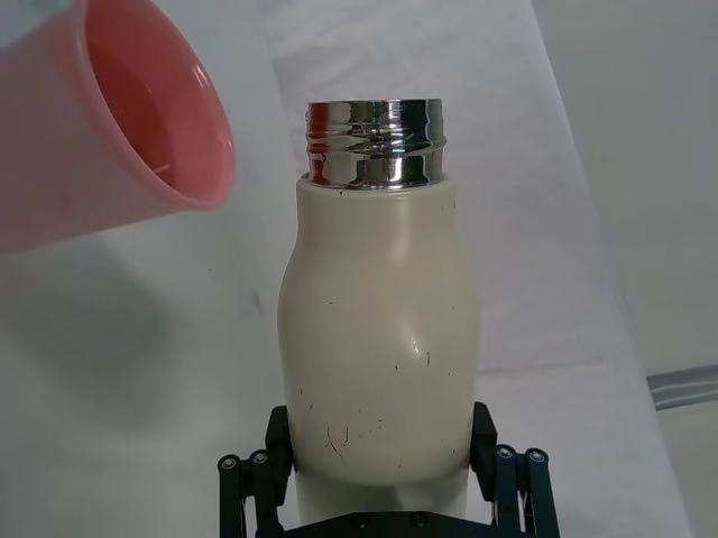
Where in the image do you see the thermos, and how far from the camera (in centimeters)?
(375, 336), 12.2 centimeters

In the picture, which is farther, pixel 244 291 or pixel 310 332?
pixel 244 291

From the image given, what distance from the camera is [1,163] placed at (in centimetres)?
11.6

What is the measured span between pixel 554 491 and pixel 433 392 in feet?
1.464

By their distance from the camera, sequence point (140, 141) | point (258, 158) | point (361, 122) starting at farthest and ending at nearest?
point (258, 158) → point (140, 141) → point (361, 122)

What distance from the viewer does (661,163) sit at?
0.688 m

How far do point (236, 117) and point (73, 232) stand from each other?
10.36 inches

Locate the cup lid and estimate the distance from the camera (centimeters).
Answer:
(100, 123), 10.4 centimeters

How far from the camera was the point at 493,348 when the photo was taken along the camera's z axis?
19.79 inches

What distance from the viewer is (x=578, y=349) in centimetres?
48.3

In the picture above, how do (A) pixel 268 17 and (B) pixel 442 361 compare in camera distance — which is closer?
(B) pixel 442 361

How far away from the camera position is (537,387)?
0.490 meters

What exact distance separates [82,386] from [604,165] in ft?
2.518

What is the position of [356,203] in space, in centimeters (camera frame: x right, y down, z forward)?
(-0.2, -1.9, 11.6)

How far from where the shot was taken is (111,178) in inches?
4.57

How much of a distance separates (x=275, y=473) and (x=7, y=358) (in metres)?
0.099

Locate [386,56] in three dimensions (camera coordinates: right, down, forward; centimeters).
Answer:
(2.9, -27.5, 55.0)

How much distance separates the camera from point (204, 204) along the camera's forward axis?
0.449ft

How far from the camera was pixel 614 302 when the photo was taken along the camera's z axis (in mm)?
478
